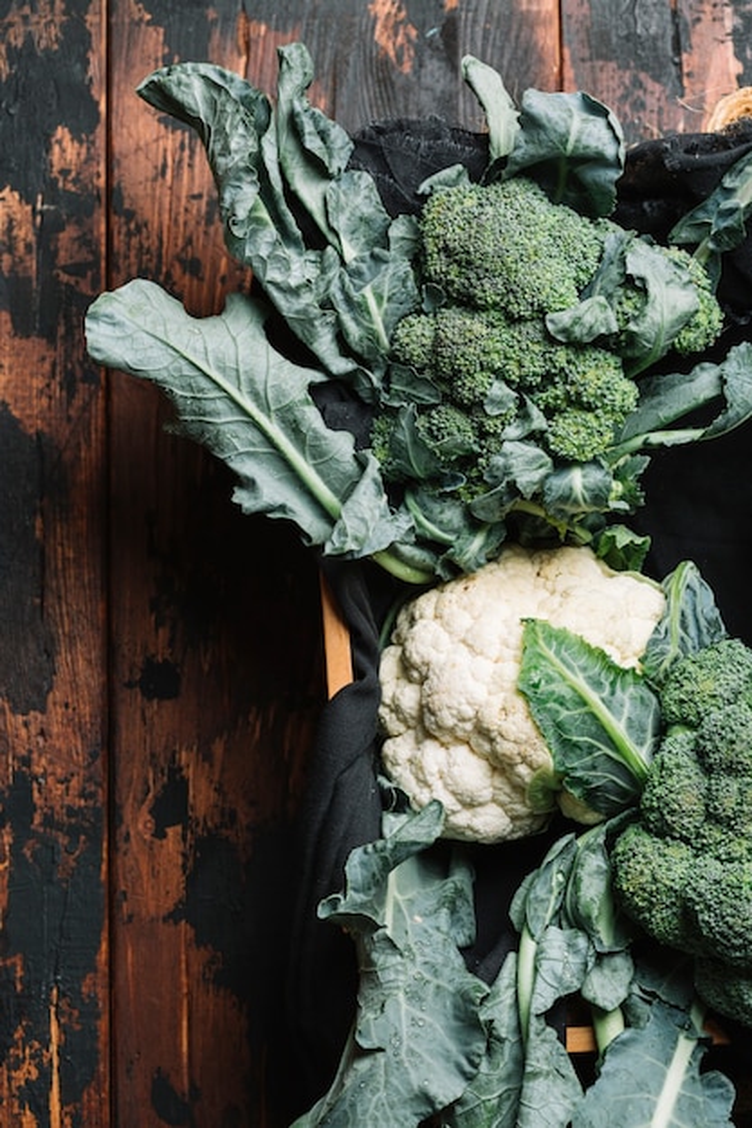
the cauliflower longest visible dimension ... 16 centimeters.
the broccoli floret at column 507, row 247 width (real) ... 9 centimeters.
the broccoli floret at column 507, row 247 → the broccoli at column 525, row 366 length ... 6 centimeters.
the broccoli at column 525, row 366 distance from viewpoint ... 116 centimeters.
